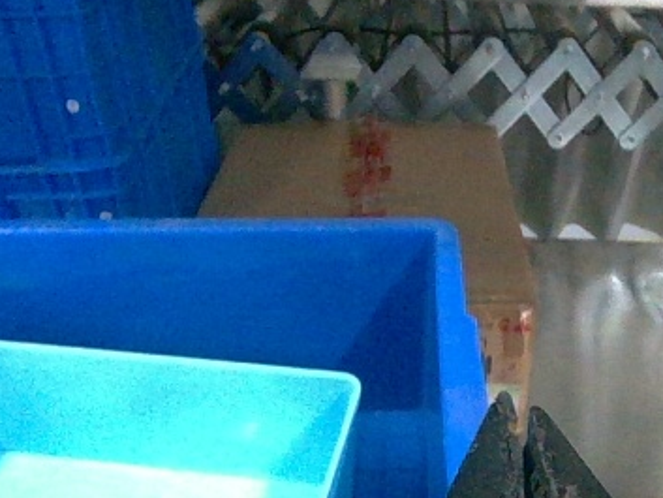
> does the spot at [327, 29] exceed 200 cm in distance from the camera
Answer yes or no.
No
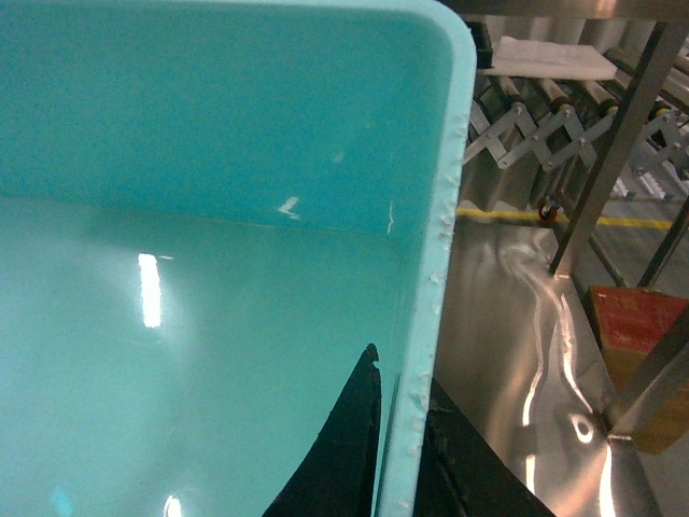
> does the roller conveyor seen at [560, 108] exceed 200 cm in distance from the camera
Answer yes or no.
No
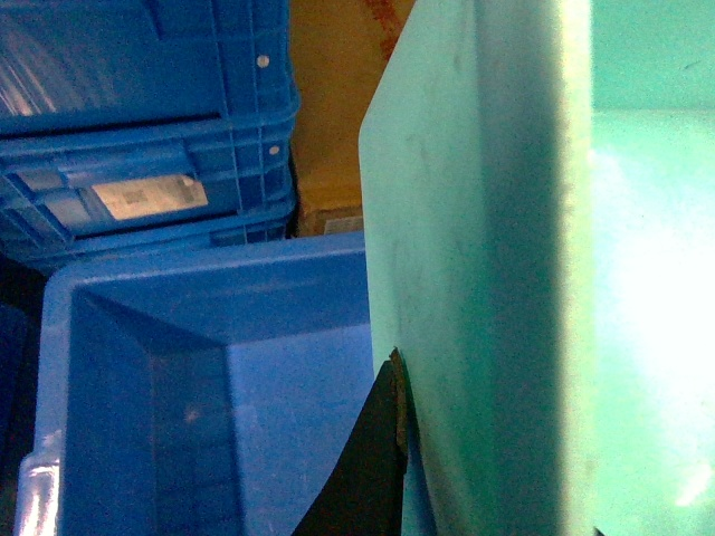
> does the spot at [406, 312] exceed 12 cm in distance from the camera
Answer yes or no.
No
